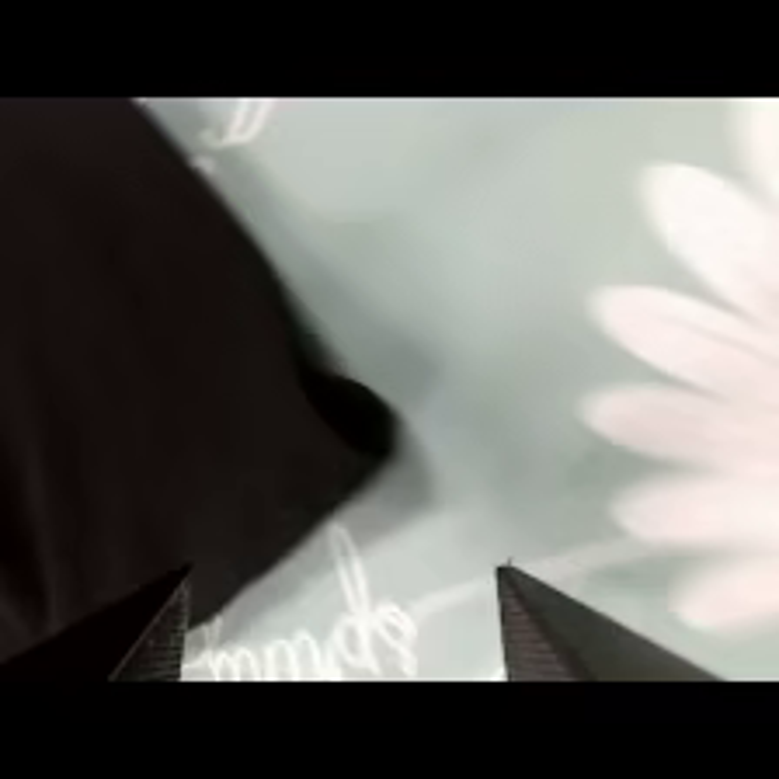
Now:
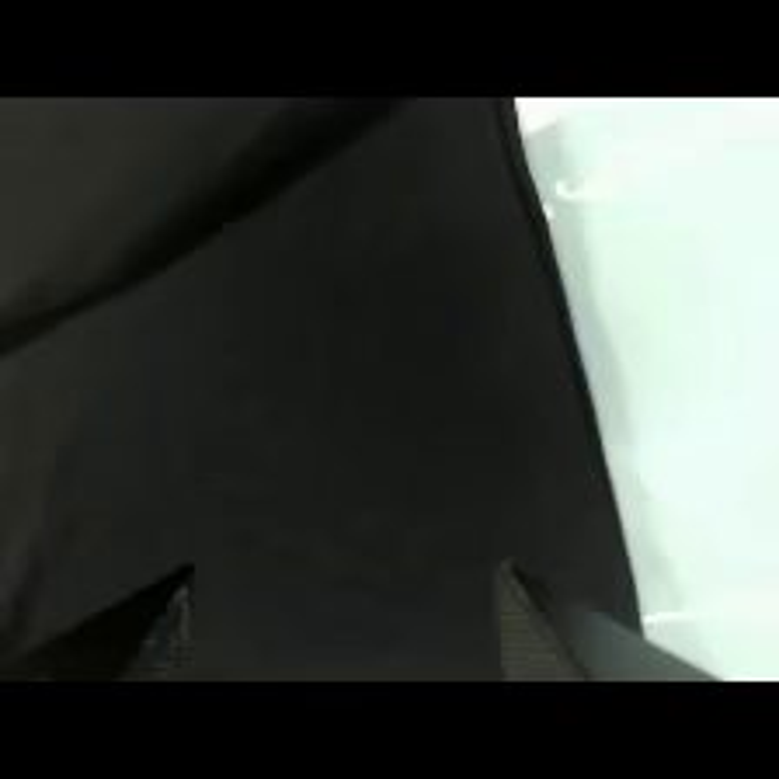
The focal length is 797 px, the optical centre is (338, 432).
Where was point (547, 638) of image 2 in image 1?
on the gripper
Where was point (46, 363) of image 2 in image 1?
out of view
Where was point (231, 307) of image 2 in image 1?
out of view
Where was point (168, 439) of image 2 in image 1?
out of view
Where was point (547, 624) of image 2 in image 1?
on the gripper
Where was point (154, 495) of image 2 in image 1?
out of view
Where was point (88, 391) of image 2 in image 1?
out of view
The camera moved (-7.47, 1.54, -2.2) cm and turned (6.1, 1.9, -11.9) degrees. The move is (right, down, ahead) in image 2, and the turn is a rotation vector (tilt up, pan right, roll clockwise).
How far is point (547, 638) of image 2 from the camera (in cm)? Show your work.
Match in image 1: it moves with the camera, so can't triangulate
Estimated depth: about 16.1 cm
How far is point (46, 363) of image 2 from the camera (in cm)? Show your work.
Match in image 1: out of view, so can't triangulate
Estimated depth: about 29.2 cm
